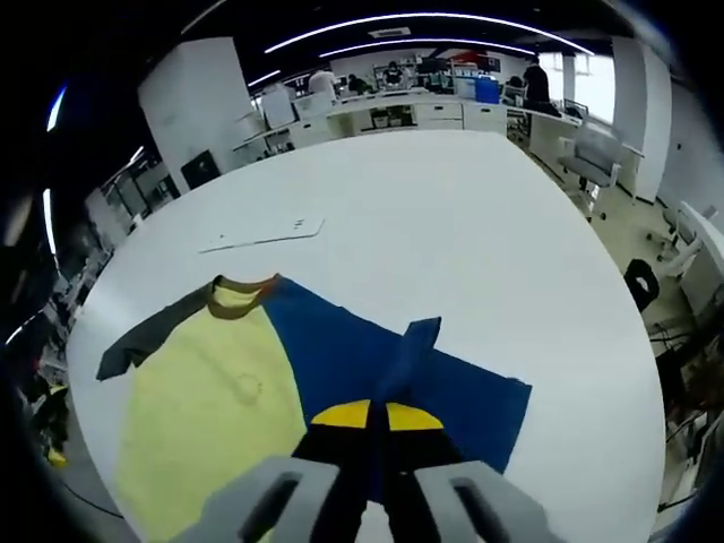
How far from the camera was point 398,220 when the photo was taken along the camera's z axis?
325 mm

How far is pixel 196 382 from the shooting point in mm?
203

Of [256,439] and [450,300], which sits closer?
[256,439]

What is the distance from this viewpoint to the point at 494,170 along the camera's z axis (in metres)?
0.390

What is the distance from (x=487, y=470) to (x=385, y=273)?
8.96 inches

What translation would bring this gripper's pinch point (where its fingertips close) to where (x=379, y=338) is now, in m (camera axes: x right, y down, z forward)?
(-0.005, -0.012, 0.080)

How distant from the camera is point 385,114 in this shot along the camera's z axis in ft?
11.695

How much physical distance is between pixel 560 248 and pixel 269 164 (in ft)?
2.819

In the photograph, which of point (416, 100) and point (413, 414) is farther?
point (416, 100)

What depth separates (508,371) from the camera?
16.9 centimetres

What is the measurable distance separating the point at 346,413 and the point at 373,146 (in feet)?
2.179

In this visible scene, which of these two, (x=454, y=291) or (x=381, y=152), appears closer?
(x=454, y=291)

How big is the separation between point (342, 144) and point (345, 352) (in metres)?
0.695

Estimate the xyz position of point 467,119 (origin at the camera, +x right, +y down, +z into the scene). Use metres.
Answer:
(0.812, -1.465, 1.544)

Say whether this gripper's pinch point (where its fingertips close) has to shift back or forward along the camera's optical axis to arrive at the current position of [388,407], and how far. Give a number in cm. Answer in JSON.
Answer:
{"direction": "back", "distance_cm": 2.5}

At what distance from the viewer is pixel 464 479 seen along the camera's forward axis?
0.158 feet

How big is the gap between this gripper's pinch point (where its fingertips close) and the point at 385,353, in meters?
0.069

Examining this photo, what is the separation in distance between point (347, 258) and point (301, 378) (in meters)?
0.156

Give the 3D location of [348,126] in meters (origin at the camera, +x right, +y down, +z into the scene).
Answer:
(-0.263, -1.797, 2.162)

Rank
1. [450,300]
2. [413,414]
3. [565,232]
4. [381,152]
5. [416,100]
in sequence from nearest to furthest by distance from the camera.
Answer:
[413,414] < [450,300] < [565,232] < [381,152] < [416,100]

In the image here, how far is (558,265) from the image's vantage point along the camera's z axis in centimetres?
22.3

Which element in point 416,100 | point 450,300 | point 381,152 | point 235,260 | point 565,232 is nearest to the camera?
point 450,300

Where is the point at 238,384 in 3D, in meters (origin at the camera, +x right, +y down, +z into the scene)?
(-0.134, 0.093, 0.197)

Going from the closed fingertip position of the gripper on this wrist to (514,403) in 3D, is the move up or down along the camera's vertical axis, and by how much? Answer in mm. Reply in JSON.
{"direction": "down", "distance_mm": 32}

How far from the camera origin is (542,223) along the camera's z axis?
273mm

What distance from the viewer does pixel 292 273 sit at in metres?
0.295

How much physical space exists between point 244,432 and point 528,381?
251mm
